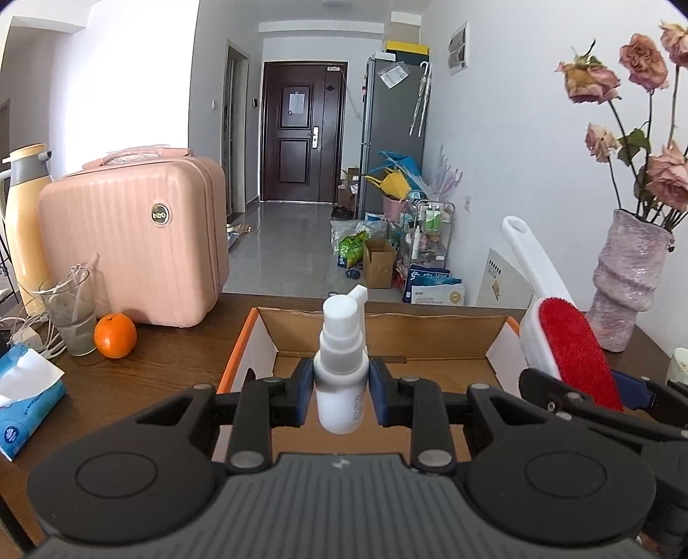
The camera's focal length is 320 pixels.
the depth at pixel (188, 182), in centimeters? around 33.5 centimeters
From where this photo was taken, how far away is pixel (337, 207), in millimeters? around 4258 millimeters
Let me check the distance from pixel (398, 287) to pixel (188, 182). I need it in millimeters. around 1935 millimeters
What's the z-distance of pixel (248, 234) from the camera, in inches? around 130.0 inches
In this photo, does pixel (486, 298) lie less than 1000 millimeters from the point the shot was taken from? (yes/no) no
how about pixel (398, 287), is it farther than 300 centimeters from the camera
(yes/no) no
